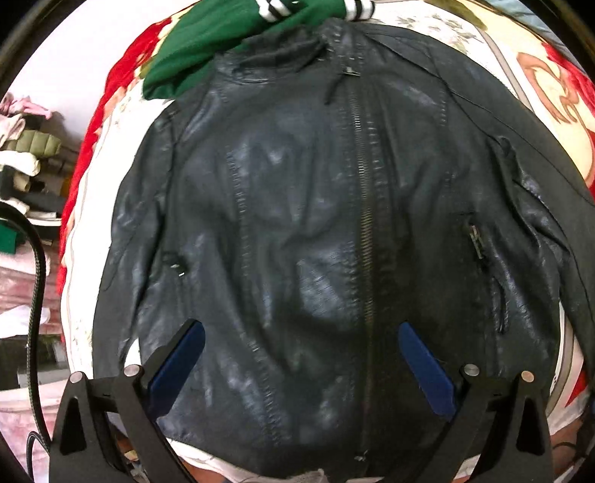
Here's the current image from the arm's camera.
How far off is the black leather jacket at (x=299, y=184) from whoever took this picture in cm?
I'd estimate 20.4 cm.
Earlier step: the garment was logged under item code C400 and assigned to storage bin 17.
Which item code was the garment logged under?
The garment was logged under item code C400.
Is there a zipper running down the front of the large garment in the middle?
Yes, there is.
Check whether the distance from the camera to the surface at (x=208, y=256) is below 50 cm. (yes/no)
yes
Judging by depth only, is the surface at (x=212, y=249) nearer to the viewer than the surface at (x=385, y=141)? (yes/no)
no
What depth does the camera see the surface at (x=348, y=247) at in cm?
I'd say 18.3 cm.
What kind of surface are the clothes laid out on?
A patterned cloth or bedspread
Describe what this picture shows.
A black leather jacket is spread out on a patterned cover with a green garment with striped trim above it, and two gripper fingers with blue pads reach in from the bottom.
